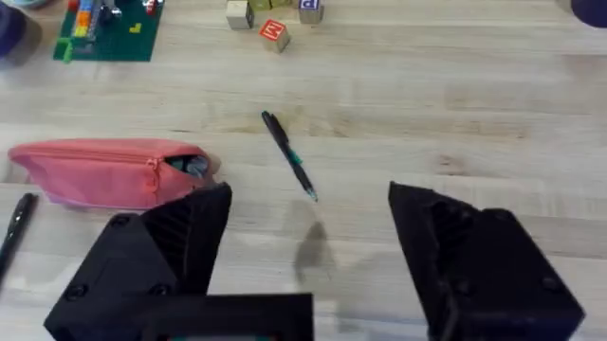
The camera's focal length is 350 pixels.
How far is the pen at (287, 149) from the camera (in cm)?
47.8
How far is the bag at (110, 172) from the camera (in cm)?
43.9
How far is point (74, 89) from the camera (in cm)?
52.9
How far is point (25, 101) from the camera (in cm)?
53.0
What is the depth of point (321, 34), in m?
0.52
